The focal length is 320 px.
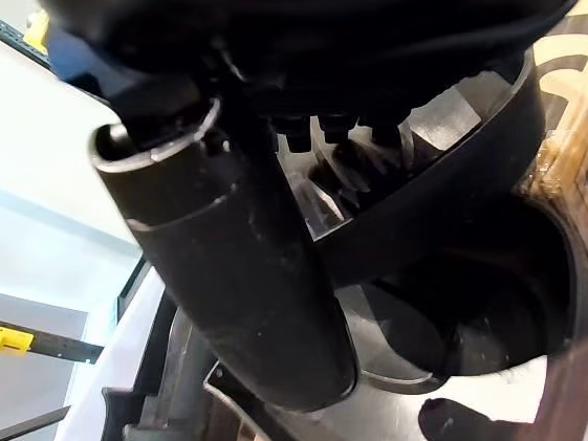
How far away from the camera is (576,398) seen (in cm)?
11.5

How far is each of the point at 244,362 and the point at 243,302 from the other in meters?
0.02

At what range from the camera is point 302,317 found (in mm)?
82

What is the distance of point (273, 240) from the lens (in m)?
0.07

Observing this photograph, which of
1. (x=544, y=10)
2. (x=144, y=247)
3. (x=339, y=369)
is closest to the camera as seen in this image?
(x=544, y=10)

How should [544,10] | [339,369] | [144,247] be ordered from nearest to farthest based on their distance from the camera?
[544,10] → [144,247] → [339,369]

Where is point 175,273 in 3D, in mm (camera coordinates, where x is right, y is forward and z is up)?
(-26, 70, -12)

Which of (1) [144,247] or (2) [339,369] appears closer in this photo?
(1) [144,247]

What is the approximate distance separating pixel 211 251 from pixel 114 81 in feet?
0.11

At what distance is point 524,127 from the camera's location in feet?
0.31

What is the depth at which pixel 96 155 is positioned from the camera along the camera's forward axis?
0.203 ft

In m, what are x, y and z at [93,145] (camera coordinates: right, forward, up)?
(-0.039, 0.064, 0.015)

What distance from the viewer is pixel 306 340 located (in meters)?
0.09

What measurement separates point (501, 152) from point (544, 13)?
0.06 meters

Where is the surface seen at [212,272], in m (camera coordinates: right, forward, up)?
(-0.018, 0.070, -0.011)

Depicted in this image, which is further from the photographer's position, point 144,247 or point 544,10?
point 144,247

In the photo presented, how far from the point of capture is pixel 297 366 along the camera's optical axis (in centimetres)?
8.9

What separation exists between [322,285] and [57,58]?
0.233 ft

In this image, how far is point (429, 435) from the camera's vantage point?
0.416 ft

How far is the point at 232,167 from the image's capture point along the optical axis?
6.1cm

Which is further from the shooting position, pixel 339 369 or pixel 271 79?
pixel 339 369

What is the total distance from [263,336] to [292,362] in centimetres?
1.4
